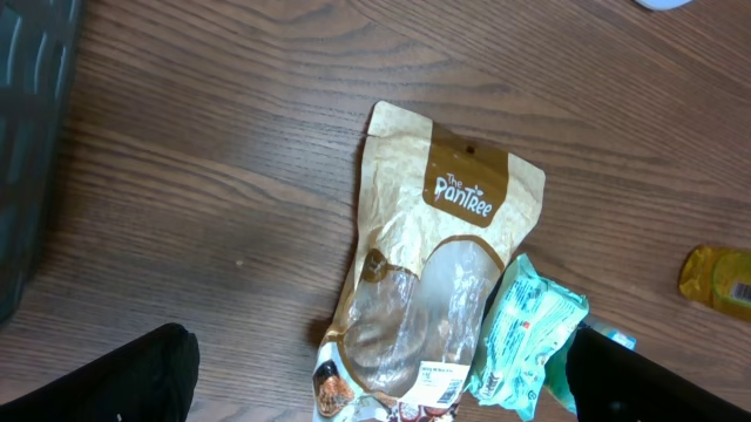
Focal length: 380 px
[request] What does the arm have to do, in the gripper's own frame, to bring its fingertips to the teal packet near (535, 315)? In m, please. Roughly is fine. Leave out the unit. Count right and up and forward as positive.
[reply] [+0.12, -0.13, +0.16]
